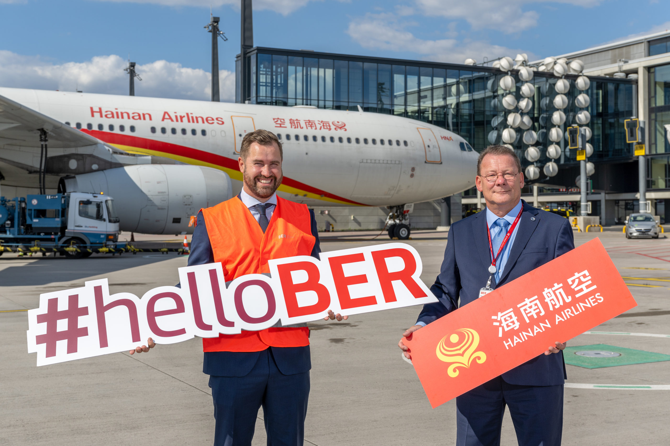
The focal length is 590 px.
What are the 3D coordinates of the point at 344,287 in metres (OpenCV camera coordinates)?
(0.04, 0.32, 2.91)

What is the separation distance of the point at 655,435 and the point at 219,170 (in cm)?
1810

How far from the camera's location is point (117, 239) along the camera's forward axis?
743 inches

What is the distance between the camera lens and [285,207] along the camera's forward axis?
2887 mm

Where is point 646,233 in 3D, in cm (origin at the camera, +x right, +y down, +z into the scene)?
(1600, 56, 3011)

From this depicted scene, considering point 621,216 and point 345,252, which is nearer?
point 345,252

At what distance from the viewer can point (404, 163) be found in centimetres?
2452

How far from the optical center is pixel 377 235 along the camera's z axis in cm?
3534

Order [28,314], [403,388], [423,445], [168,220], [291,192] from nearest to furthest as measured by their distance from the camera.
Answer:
[28,314] → [423,445] → [403,388] → [168,220] → [291,192]

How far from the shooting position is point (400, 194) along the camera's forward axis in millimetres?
25562

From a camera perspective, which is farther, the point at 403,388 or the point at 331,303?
the point at 403,388

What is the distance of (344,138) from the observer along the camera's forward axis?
2330 centimetres

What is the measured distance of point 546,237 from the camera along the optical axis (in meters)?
2.79

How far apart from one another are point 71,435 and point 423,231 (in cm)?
4099

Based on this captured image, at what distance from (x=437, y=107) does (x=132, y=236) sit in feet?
89.2

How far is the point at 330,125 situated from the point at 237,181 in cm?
435

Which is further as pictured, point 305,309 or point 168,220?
point 168,220

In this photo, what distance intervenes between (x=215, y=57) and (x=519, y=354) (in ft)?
128

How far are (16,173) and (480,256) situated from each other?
68.8ft

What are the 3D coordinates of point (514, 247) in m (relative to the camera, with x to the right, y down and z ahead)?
(0.86, 0.12, 2.80)

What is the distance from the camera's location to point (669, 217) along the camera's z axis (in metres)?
54.7

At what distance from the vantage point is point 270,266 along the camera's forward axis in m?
2.78

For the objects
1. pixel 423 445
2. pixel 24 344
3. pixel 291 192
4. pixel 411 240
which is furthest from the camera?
pixel 411 240
